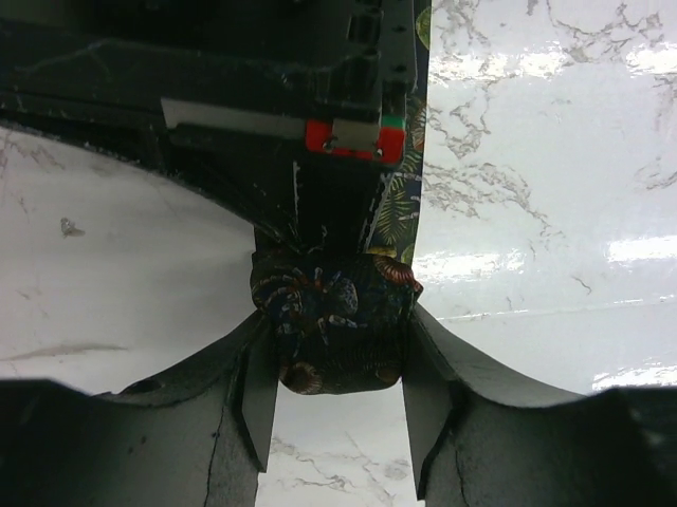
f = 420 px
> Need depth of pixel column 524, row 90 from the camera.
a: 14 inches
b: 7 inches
b
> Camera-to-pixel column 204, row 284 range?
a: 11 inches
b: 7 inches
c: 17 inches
b
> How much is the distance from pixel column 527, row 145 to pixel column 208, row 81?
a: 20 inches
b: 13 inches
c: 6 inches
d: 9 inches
c
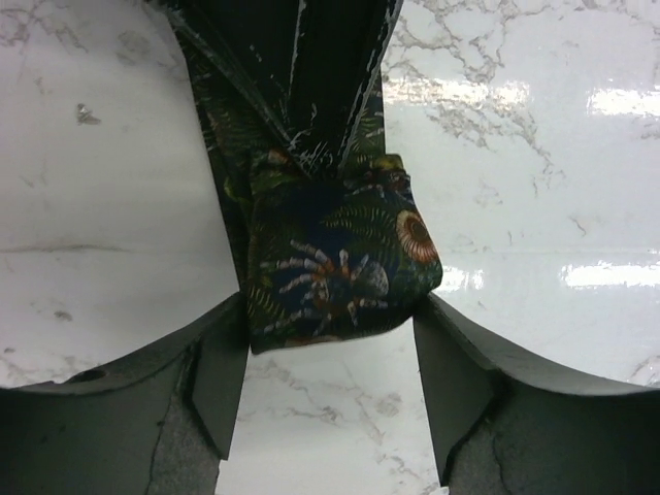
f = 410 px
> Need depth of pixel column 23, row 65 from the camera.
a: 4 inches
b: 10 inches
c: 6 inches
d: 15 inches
c
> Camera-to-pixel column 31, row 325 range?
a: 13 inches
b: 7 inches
b
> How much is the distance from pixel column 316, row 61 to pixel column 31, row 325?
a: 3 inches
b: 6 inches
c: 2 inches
b
